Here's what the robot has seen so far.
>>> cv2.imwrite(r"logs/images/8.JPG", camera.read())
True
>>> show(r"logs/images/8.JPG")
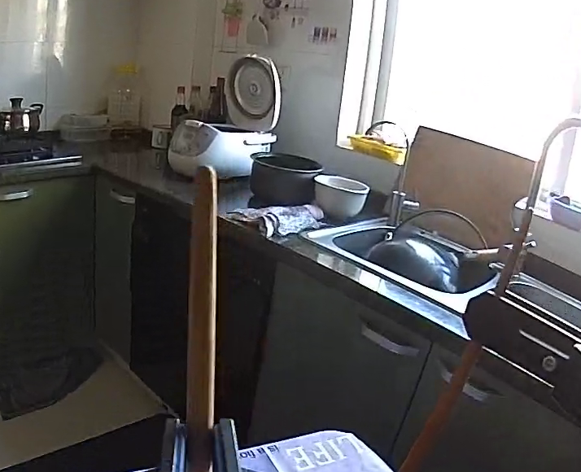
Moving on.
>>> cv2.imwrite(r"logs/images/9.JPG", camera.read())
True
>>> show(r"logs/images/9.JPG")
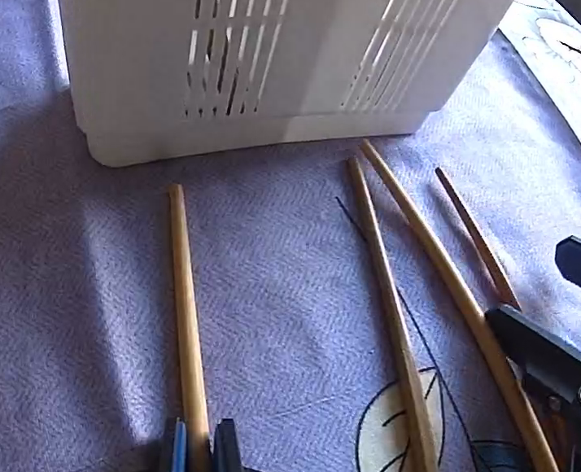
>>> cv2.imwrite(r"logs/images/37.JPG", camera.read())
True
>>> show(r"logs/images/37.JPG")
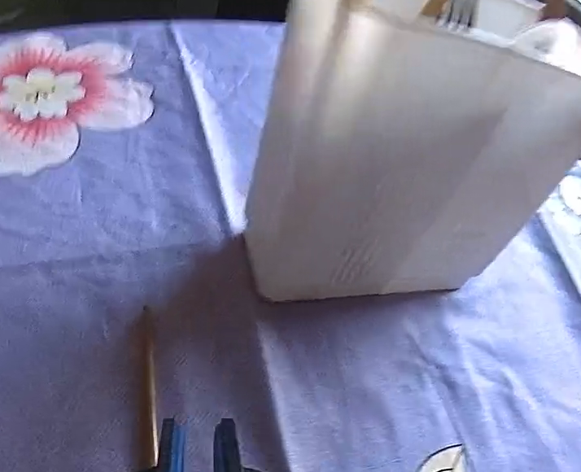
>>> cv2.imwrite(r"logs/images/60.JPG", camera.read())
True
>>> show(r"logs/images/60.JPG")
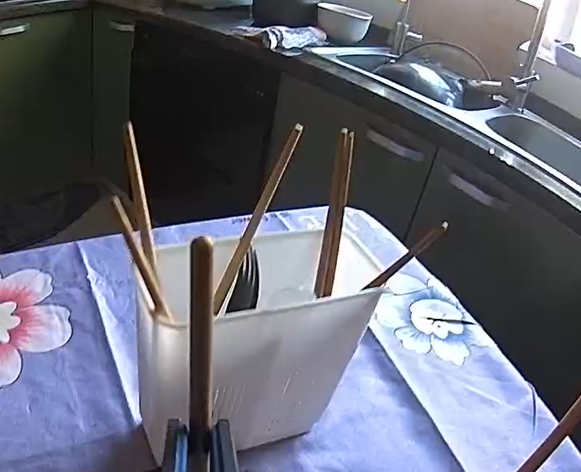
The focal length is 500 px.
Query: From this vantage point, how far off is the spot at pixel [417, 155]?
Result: Its depth is about 0.91 meters.
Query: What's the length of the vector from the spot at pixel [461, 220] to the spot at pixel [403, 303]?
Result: ~0.41 meters
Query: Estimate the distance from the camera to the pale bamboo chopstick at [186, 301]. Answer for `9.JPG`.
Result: It's roughly 0.14 meters from the lens.
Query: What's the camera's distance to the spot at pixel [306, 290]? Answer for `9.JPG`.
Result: The spot at pixel [306, 290] sits about 0.15 meters away.
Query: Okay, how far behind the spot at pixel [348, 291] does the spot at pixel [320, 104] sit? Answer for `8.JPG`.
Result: The spot at pixel [320, 104] is farther by 0.70 meters.
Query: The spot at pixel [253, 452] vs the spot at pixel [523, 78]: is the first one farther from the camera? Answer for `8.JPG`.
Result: nope
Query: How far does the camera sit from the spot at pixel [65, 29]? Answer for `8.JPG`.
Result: Looks like 1.92 meters.
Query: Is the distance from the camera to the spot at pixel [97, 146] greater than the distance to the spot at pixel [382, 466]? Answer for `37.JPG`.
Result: yep
